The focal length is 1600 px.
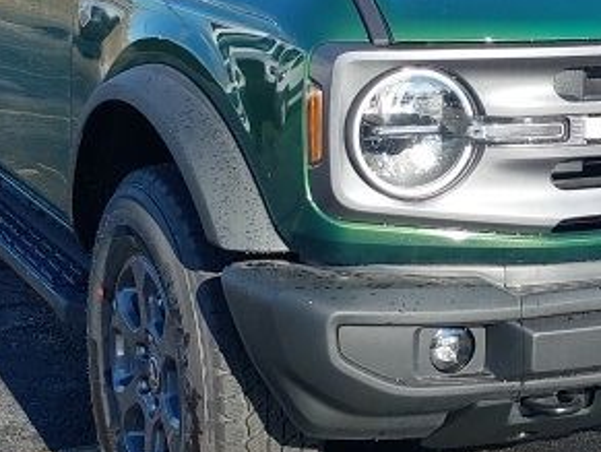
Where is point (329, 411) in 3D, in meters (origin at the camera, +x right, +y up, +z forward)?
(0.05, -0.35, 3.00)

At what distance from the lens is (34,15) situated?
4423 mm

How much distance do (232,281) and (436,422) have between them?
0.47 metres

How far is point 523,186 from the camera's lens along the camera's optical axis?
2.93 metres

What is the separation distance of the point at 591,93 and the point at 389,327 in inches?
23.1

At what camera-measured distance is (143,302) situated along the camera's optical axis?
3.57 meters

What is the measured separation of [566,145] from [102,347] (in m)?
1.35

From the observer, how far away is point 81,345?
515 centimetres

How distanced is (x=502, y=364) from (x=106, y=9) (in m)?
1.47

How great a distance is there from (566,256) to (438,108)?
0.37 metres

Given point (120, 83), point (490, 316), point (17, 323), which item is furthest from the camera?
point (17, 323)

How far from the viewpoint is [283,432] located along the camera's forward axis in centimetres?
327

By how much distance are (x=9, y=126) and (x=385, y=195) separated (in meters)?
2.07

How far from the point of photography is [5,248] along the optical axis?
4721mm

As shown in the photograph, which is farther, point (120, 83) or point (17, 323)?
point (17, 323)

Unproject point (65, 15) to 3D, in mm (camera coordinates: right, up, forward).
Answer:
(-602, 541, 4143)

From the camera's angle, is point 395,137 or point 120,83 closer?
point 395,137

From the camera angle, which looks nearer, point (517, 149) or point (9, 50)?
point (517, 149)

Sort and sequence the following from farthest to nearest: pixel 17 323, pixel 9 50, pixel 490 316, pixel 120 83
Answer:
pixel 17 323
pixel 9 50
pixel 120 83
pixel 490 316

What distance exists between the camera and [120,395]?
3735mm

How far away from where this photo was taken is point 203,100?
3323mm

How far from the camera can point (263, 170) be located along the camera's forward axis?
3090mm

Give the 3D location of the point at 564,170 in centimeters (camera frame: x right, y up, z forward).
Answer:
(50, 10, 297)
